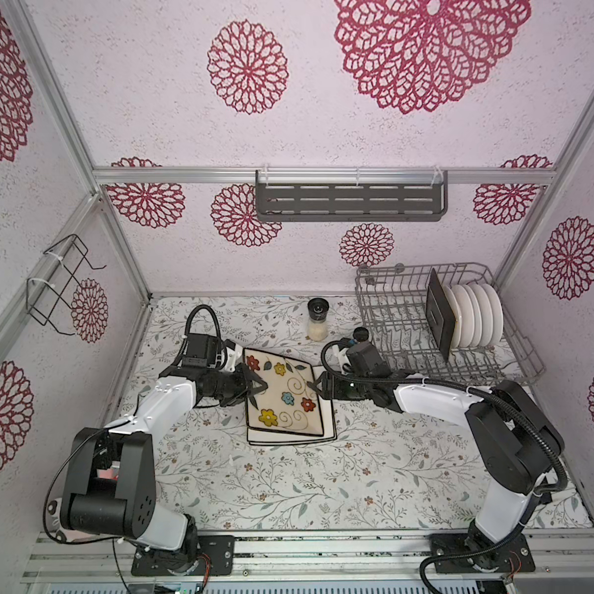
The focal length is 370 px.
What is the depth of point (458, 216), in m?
1.069
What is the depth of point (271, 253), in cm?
115.9
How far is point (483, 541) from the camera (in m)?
0.663
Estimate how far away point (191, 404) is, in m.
0.636
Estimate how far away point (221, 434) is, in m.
0.922
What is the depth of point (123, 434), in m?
0.474
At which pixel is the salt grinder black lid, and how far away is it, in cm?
(319, 308), 104.2 cm
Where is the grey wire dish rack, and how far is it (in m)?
(392, 296), 1.234 m
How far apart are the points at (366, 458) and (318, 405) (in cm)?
17.0
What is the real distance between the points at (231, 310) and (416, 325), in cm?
58.9
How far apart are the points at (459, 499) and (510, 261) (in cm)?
73.8
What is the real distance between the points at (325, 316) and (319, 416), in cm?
28.7
